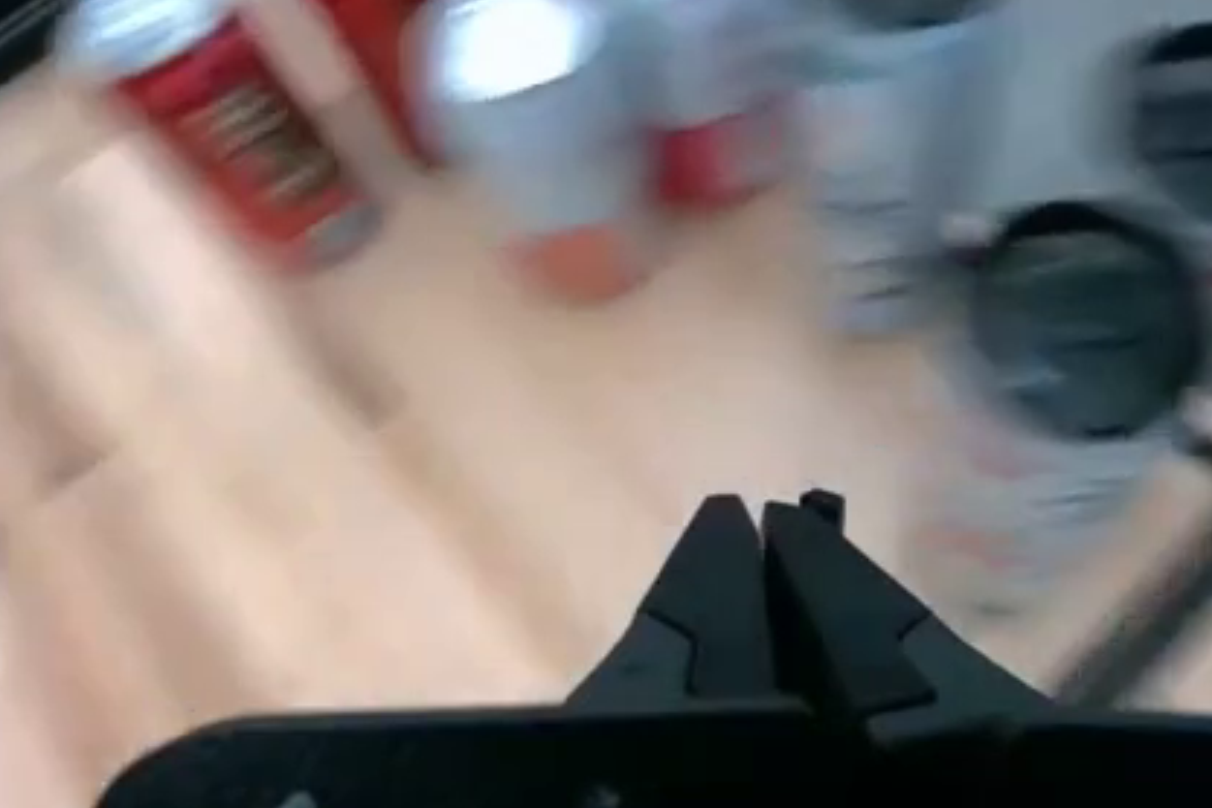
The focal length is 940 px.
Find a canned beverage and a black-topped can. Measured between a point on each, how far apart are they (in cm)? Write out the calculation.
Canned beverage: pixel (158, 42), depth ≈ 30.5 cm
Black-topped can: pixel (1076, 350), depth ≈ 17.3 cm
Difference across the image ≈ 26.7 cm
Depth difference = 30.5 − 17.3 = 13.2 cm
Straight-line distance = √(difference across the image² + depth difference²) = √(26.7² + 13.2²) = 29.8 cm
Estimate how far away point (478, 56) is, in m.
0.29
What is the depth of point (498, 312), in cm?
38.9
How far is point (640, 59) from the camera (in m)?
0.32
